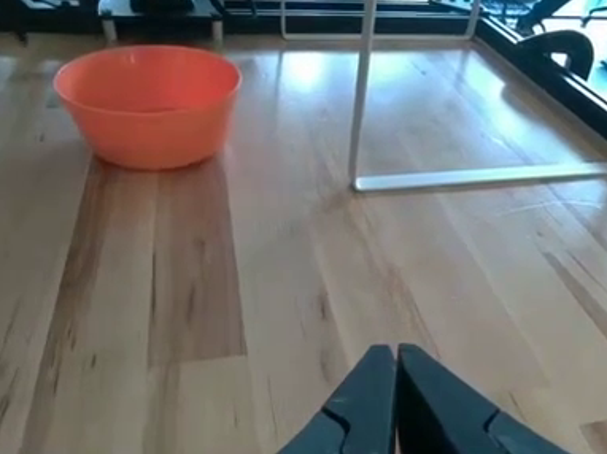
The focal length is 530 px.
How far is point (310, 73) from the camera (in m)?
0.493
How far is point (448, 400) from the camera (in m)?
0.080
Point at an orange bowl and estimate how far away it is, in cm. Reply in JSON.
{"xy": [146, 96], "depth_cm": 39.6}
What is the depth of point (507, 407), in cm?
22.7
